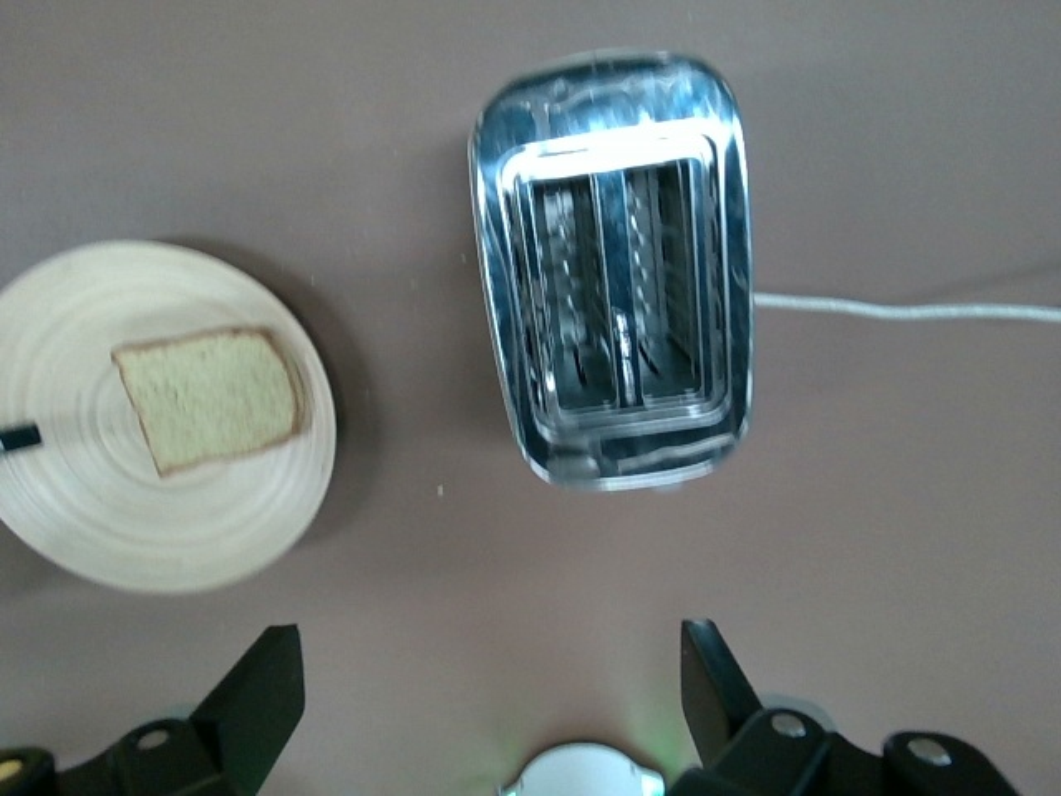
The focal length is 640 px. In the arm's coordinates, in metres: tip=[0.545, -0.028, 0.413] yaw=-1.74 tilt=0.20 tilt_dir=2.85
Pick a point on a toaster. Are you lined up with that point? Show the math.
Toaster: at (612, 266)
Going straight down, the gripper lands at: (522, 375)
Error right in the picture ≈ 0.052 m
Error up in the picture ≈ 0.066 m
Picture right, in the arm's axes = (cos(yaw), sin(yaw)) = (cos(-1.74), sin(-1.74)) = (-0.168, -0.986)
Picture up, in the arm's axes = (-sin(yaw), cos(yaw)) = (0.986, -0.168)
Move = error right * picture right + error up * picture up = 0.052 * (-0.168, -0.986) + 0.066 * (0.986, -0.168) = (0.056, -0.062) m
New position = tip + move = (0.545, -0.028) + (0.056, -0.062) = (0.601, -0.090) m
Distance to move = sqrt(0.056^2 + (-0.062)^2) = 0.084 m
Lined up (within 0.02 m)? 0.084 >= 0.02, so no
